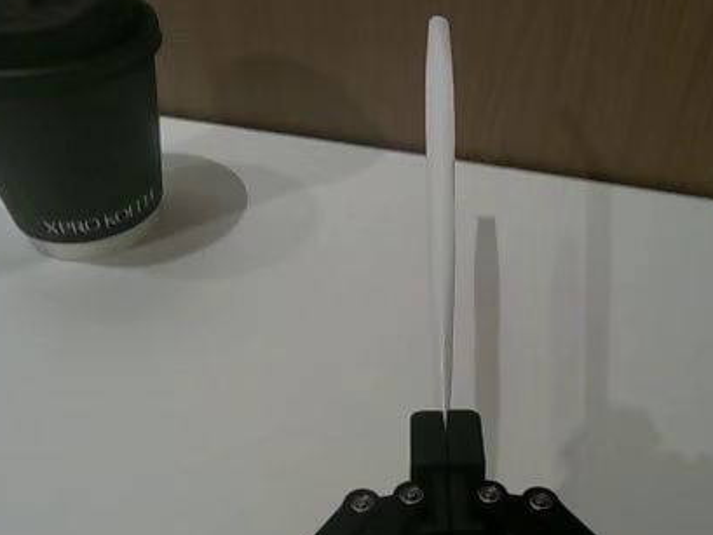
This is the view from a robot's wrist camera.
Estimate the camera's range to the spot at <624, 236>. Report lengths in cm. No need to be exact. 30 centimeters.
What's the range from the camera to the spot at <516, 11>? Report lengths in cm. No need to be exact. 33 centimeters.
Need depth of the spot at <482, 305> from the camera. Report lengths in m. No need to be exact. 0.27 meters.
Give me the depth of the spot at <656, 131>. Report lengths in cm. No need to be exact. 36 centimeters.
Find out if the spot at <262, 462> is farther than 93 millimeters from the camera Yep.
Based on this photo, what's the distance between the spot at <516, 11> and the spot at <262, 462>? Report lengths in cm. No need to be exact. 25 centimeters.
